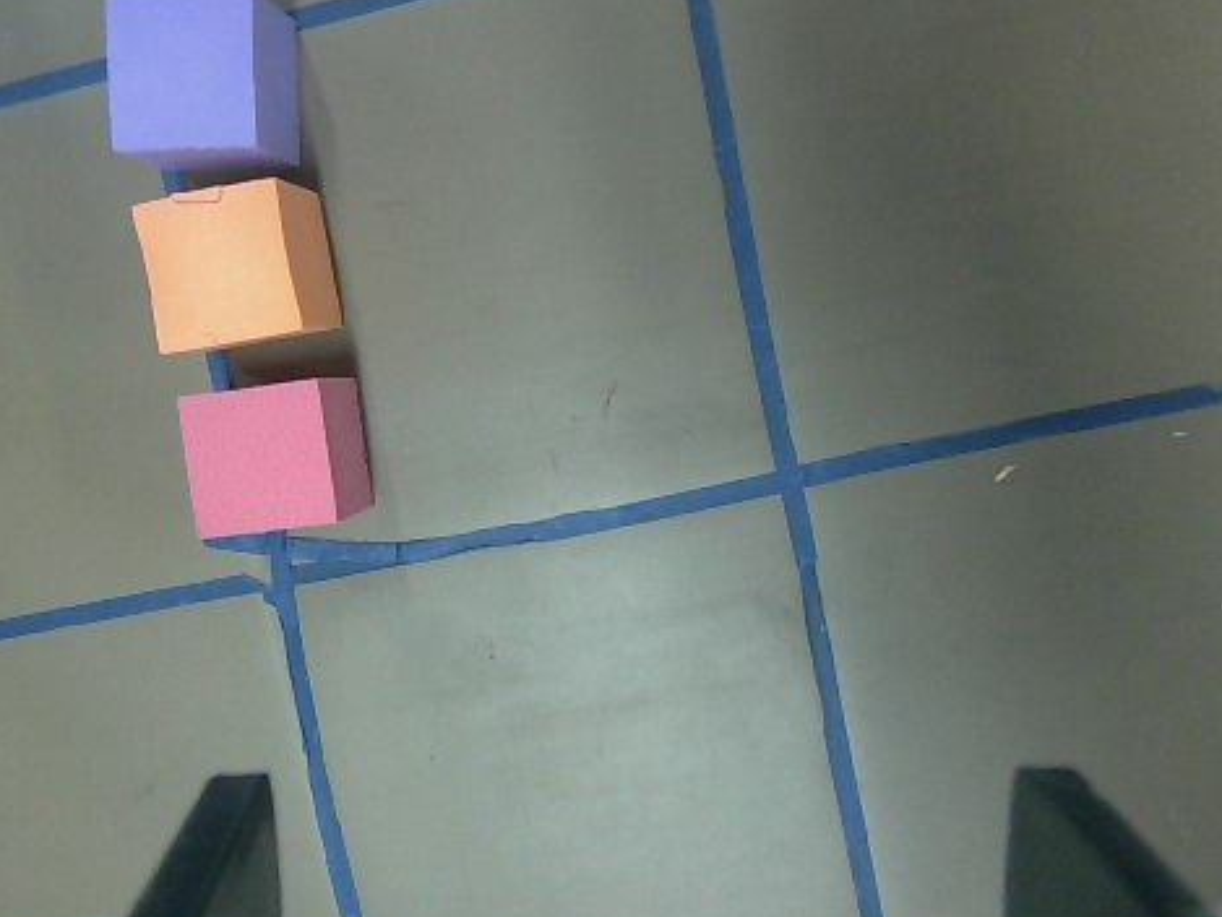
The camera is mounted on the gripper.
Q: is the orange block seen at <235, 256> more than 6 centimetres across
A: yes
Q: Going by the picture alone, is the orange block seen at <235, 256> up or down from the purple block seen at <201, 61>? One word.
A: down
